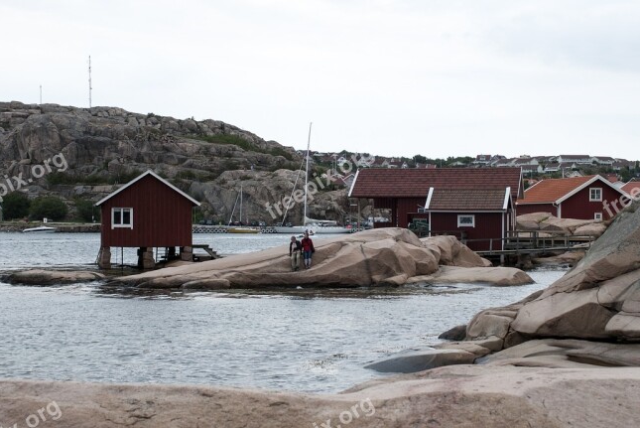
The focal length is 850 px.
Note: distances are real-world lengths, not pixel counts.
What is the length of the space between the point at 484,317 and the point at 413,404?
11.7 meters

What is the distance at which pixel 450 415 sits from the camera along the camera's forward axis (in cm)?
751

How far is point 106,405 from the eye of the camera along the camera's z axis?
7.81m

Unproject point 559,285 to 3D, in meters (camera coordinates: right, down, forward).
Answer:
(5.17, 1.55, 18.26)

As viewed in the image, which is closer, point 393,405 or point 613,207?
point 393,405

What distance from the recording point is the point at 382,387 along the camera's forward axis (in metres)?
8.87

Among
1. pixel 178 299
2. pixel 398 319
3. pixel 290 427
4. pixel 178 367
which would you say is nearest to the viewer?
pixel 290 427

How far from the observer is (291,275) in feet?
126

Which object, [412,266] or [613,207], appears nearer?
[412,266]

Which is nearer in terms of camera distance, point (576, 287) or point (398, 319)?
point (576, 287)

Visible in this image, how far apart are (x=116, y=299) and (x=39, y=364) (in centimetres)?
1517

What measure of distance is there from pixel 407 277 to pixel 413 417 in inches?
1285

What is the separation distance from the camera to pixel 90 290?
38.9 meters

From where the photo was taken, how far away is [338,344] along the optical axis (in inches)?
875

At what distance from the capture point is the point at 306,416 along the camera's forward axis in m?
7.75

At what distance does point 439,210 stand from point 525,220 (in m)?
20.2

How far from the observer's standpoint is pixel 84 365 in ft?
64.4

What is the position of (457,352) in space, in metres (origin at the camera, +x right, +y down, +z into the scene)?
(2.73, 2.73, 16.75)

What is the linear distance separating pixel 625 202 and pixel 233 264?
43.0 m

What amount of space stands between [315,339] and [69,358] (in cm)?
644

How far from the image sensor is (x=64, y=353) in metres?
21.7

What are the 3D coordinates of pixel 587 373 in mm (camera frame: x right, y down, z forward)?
(2754, 1643, 8661)

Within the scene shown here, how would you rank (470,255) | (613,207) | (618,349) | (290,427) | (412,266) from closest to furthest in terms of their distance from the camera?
(290,427) → (618,349) → (412,266) → (470,255) → (613,207)
